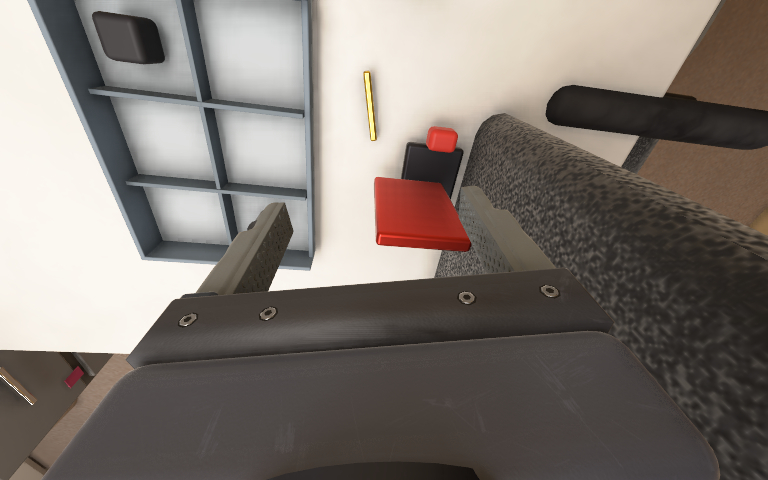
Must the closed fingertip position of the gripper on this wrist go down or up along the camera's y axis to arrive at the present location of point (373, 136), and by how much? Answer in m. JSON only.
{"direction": "up", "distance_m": 0.134}

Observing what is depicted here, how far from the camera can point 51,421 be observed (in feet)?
2.735

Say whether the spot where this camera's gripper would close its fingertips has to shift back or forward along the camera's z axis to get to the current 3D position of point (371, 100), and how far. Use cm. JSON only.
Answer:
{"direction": "forward", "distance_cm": 22.6}

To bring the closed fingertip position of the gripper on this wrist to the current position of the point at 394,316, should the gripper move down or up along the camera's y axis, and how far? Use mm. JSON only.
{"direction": "down", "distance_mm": 36}

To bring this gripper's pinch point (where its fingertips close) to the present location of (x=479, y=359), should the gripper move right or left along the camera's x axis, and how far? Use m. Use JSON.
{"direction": "right", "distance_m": 0.025}

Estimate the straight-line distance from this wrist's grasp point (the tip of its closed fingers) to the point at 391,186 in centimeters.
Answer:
24.1

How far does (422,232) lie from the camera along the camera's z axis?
302mm

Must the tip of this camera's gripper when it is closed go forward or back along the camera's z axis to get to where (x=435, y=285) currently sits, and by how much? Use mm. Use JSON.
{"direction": "back", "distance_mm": 87}

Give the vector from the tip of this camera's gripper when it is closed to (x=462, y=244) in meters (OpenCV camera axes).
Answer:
(0.090, 0.022, 0.141)

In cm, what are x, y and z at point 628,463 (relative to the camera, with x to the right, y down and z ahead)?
(3.6, 3.3, 4.2)

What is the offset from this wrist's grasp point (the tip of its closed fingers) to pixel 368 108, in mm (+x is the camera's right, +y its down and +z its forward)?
(-16, -166, 231)

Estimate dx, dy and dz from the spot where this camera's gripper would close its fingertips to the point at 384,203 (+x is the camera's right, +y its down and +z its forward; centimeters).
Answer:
(0.6, -2.8, 18.6)

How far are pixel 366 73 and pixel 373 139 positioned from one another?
0.084 metres

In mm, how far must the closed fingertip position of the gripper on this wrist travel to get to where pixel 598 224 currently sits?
166

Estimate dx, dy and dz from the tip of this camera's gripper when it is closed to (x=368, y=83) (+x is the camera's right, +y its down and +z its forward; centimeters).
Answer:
(-1.5, -19.1, 21.4)

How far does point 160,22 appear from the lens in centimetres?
33.6

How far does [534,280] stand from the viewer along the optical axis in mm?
75

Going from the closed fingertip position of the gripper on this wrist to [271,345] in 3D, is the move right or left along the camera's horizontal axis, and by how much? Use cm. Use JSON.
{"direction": "left", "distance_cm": 2.0}
